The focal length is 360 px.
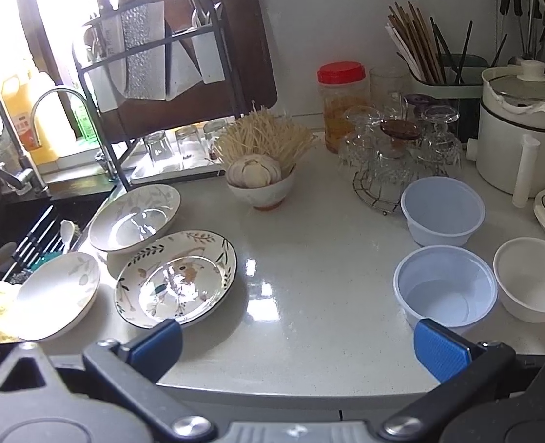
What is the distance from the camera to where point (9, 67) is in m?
0.80

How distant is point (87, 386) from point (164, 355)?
0.03 meters

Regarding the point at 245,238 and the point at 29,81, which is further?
the point at 29,81

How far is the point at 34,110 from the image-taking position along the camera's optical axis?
655 mm

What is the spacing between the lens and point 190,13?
554 mm

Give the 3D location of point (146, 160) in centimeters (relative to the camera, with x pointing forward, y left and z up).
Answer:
(79.7, 29.2, 14.2)

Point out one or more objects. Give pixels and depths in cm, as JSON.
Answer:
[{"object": "cooker", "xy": [525, 129], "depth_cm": 42.2}, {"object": "white leaf-pattern plate", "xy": [57, 295], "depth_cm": 52.4}, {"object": "flower-painted plate", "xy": [177, 277], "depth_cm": 49.7}, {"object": "white bowl", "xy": [535, 277], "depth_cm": 36.4}]

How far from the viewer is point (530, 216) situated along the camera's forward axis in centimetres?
45.6

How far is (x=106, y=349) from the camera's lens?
0.276 ft

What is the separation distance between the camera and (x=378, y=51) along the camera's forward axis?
64.6 cm

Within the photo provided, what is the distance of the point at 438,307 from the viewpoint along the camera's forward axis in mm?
382

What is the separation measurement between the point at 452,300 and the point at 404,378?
119 millimetres

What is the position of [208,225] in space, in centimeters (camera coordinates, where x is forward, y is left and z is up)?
(59.1, 10.5, -0.6)

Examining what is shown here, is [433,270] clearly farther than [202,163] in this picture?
No

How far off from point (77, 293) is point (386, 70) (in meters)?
0.68

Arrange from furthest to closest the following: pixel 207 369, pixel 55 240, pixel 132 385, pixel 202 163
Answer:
pixel 55 240
pixel 202 163
pixel 207 369
pixel 132 385

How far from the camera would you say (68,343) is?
0.44 meters

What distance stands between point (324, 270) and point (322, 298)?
0.151ft
